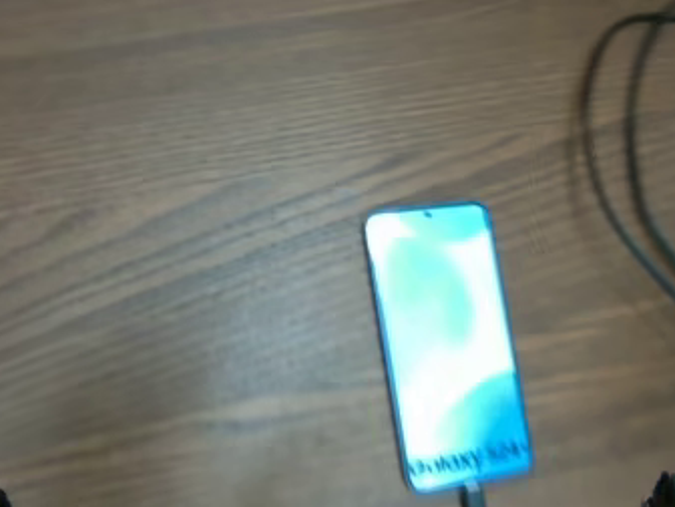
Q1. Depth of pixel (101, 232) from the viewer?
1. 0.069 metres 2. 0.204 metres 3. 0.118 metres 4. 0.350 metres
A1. 4

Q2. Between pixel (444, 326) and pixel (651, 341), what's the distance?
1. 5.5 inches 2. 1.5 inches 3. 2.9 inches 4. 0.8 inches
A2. 1

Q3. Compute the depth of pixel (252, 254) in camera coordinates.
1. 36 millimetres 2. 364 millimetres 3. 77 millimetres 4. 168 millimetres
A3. 2

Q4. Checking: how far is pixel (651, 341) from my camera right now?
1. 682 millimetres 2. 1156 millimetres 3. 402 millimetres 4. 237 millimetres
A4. 3

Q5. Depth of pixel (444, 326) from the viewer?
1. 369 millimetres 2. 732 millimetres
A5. 1

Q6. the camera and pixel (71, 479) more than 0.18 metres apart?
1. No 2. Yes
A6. 2

